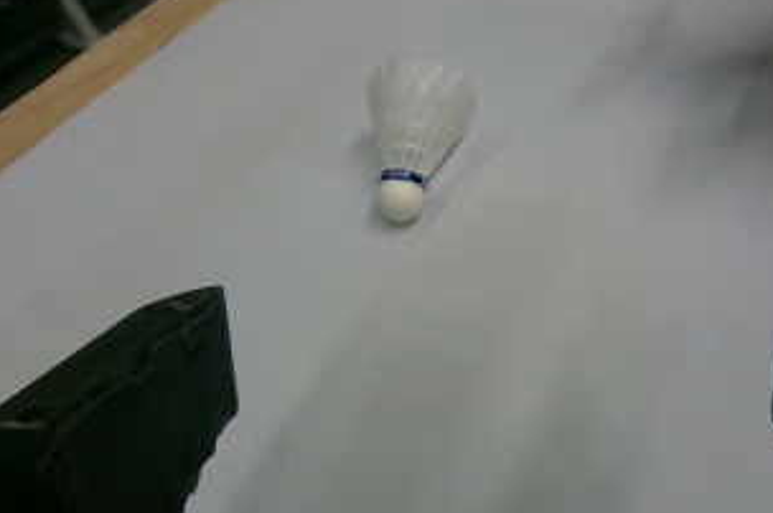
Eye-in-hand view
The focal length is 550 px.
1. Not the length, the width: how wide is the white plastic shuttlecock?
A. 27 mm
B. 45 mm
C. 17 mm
B.
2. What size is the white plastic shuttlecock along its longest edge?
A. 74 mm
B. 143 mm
A.
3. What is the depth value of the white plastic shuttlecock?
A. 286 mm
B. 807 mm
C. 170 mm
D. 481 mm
A.
